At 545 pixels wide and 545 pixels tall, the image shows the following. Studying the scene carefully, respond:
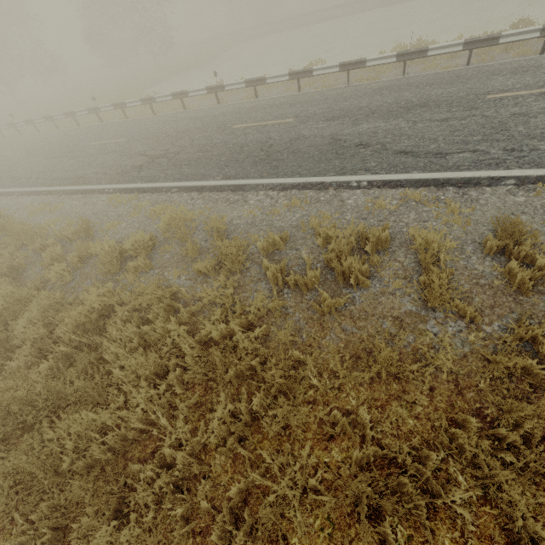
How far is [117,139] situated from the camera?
11.9 meters

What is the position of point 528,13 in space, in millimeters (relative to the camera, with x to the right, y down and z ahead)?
(15025, -15225, 16000)

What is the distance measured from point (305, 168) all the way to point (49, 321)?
6016mm

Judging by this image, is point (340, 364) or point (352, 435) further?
point (340, 364)

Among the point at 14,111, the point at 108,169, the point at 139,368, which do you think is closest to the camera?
the point at 139,368

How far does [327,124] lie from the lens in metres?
7.94

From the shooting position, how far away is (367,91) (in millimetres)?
9406

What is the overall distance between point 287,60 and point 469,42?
16.5 meters

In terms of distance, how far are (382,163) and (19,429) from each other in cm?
775

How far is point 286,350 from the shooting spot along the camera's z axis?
3.71 meters

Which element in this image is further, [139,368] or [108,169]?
[108,169]

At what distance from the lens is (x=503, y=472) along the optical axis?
212cm

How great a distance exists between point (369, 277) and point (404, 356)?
1250 millimetres

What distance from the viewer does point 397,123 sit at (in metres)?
7.03

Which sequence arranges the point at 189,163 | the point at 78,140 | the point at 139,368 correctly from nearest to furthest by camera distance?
the point at 139,368, the point at 189,163, the point at 78,140

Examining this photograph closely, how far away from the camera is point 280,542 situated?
2.29 meters

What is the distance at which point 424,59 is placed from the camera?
1130 cm

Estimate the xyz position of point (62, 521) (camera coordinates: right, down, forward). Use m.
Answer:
(-2.19, 2.60, 2.84)

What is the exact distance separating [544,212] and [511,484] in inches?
160

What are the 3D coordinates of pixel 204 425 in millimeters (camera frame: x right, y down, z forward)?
(-820, 1852, 3301)

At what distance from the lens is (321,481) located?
2.70 meters

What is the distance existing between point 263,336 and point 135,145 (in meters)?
10.3

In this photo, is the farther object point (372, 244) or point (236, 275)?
point (236, 275)
